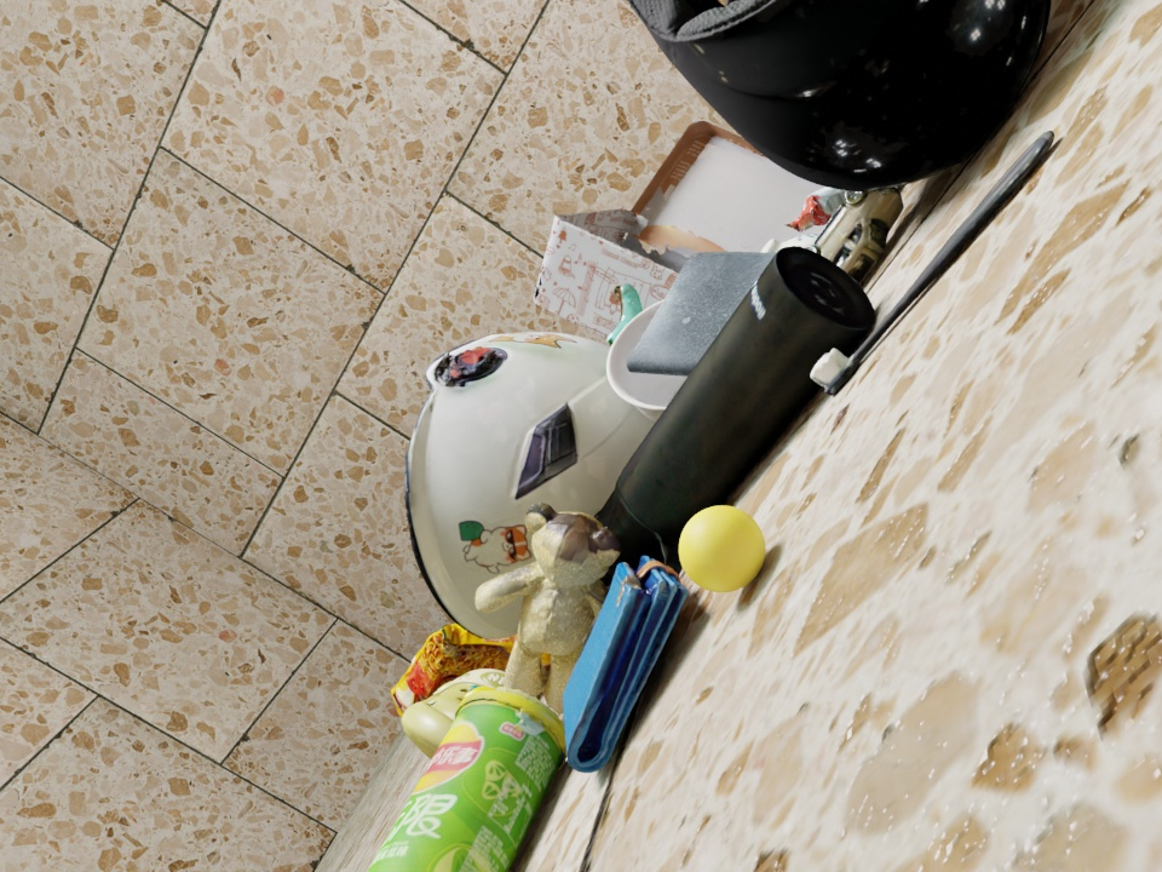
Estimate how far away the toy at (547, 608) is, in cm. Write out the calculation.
Endpoints: (573, 512), (507, 689)
True span ≈ 12.2 cm
Apparent span = √((573 - 507)² + (689 - 512)²) = 189 px
Focal length ≈ 1110 px
Distance = focal length · true span / apparent span = 1110 · 12.2 / 189 = 71.7 cm
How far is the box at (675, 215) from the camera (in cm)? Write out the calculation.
Endpoints: (537, 304), (786, 171)
True span ≈ 24.5 cm
Apparent span = √((786 - 537)² + (304 - 171)²) = 282 px
Distance = focal length · true span / apparent span = 1110 · 24.5 / 282 = 96.4 cm
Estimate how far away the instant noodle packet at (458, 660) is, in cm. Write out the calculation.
Endpoints: (391, 693), (514, 637)
True span ≈ 11.6 cm
Apparent span = √((514 - 391)² + (693 - 637)²) = 135 px
Distance = focal length · true span / apparent span = 1110 · 11.6 / 135 = 95.4 cm
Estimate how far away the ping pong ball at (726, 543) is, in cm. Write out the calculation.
Endpoints: (677, 548), (766, 549)
True span ≈ 4.1 cm
Apparent span = √((766 - 677)² + (549 - 548)²) = 89 px
Distance = focal length · true span / apparent span = 1110 · 4.1 / 89 = 51.1 cm
